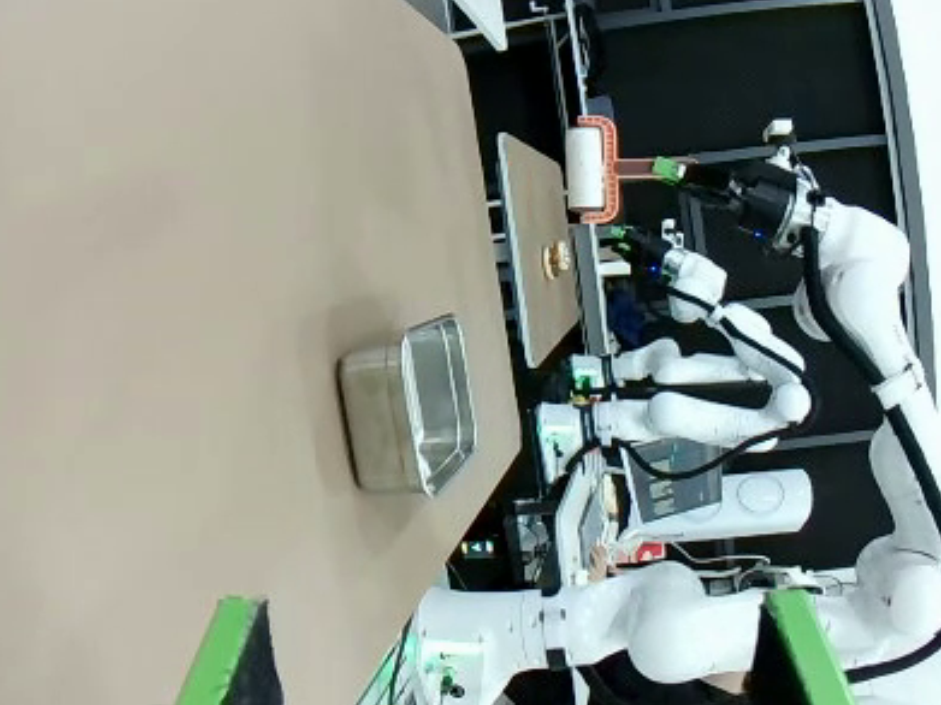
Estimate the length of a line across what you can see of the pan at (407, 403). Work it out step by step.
Actual size ≈ 11.4 cm
Edge pixels: (397, 337), (419, 494)
Size in the image = √((419 - 397)² + (494 - 337)²) = 159 px
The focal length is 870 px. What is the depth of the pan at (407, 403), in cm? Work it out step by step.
Depth = focal length · actual size / size in the image = 870 · 11.4 / 159 = 62.4 cm
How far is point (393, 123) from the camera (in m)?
0.824
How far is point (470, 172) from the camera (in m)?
1.150
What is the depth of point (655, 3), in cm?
371.1
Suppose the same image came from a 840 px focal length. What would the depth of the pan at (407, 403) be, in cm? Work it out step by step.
Depth = focal length · actual size / size in the image = 840 · 11.4 / 159 = 60.2 cm
